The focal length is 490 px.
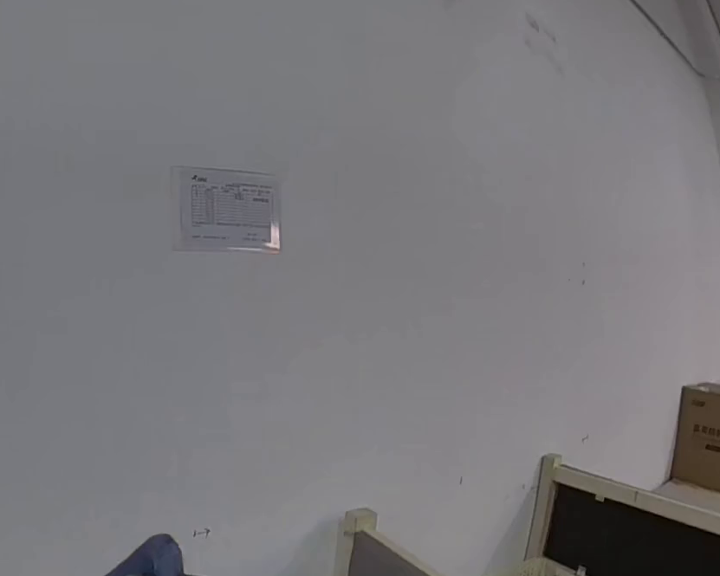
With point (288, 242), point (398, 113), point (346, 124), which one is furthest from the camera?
point (398, 113)

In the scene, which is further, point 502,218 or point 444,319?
point 502,218

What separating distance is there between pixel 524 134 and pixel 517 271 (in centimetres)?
44.4

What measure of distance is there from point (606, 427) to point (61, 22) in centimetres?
214.5

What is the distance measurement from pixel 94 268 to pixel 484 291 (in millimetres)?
986

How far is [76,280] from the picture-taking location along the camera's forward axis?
2.417 ft

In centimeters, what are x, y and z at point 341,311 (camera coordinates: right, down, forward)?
(-3.8, 4.9, 105.9)

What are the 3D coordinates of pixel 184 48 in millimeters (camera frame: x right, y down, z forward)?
(-311, -493, 885)

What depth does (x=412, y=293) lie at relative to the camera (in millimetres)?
1186

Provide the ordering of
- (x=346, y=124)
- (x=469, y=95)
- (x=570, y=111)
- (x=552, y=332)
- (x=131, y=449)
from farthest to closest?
(x=570, y=111)
(x=552, y=332)
(x=469, y=95)
(x=346, y=124)
(x=131, y=449)

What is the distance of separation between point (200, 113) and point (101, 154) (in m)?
0.21

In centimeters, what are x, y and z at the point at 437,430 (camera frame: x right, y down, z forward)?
(20.8, 34.5, 122.5)

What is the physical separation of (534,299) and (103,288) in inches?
47.92

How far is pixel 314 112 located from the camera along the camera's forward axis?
105.4 cm

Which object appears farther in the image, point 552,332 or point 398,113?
point 552,332

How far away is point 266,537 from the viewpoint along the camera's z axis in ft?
3.04

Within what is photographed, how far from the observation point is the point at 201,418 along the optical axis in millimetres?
857

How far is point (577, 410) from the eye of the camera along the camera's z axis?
5.471 feet

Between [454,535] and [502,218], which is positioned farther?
[502,218]

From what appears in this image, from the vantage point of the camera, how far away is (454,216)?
1.29m

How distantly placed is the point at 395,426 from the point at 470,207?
60.3 centimetres

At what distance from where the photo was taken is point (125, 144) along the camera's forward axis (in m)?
0.80

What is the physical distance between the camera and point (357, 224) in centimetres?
109.8
